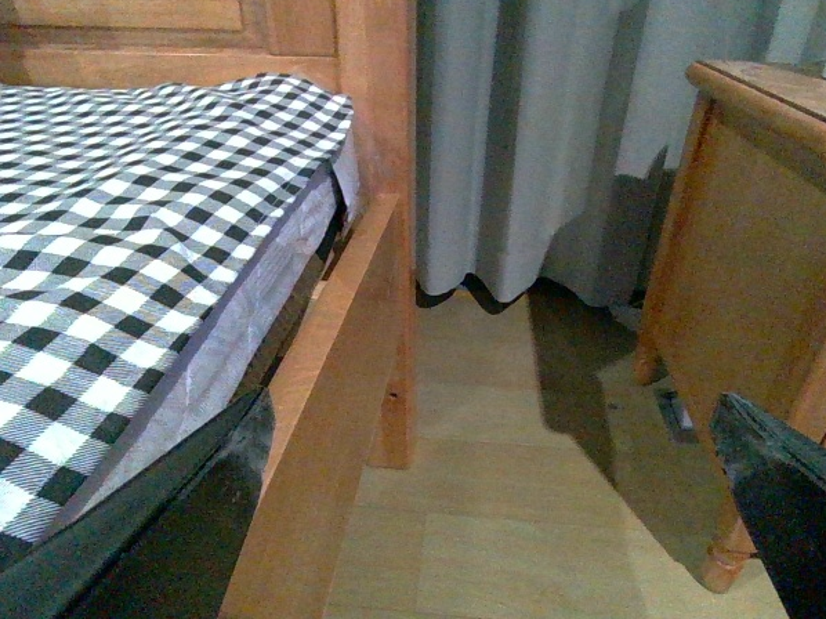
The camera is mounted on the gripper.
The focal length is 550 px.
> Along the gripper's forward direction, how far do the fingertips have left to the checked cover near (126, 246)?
I'd say 134 mm.
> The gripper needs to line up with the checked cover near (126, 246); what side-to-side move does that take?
About 142 mm to the left, I think.
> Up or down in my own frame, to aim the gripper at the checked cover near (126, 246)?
It's down in the gripper's frame.
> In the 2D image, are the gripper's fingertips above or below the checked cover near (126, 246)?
The gripper's fingertips appear below the checked cover near (126, 246) in the 2D image.
